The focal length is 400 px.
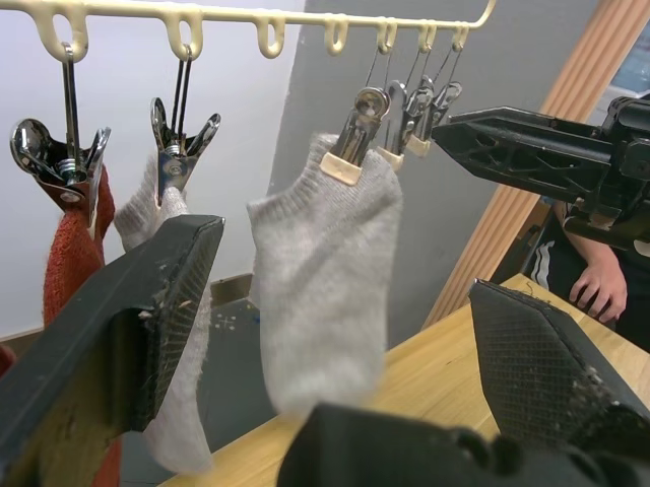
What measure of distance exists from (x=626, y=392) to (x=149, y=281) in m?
0.080

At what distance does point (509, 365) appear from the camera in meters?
0.084

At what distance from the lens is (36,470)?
0.046m

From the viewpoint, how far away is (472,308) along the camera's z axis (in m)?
0.103

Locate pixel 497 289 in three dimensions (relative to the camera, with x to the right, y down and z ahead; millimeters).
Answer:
(42, 11, 96)

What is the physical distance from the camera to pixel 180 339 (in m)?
0.073

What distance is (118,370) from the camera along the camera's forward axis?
6.3 centimetres

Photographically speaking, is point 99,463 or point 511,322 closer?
point 99,463

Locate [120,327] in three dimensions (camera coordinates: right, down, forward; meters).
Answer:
(-0.032, 0.013, 0.061)

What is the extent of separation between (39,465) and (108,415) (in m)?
0.016

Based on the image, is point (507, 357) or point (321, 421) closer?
point (321, 421)

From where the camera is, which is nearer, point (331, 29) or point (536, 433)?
point (536, 433)

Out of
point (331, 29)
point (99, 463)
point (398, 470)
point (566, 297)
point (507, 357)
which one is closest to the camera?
point (398, 470)

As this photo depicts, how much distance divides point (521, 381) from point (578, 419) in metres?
0.014

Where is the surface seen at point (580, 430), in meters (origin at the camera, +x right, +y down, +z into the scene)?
(0.042, 0.031, 0.065)

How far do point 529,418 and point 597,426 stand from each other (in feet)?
0.048

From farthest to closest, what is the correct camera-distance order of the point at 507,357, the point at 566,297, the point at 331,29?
the point at 566,297, the point at 331,29, the point at 507,357

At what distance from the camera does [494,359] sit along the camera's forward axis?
9.0 cm

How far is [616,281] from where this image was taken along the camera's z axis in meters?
0.795

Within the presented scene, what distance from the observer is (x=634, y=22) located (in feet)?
1.518

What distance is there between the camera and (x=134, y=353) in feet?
0.211
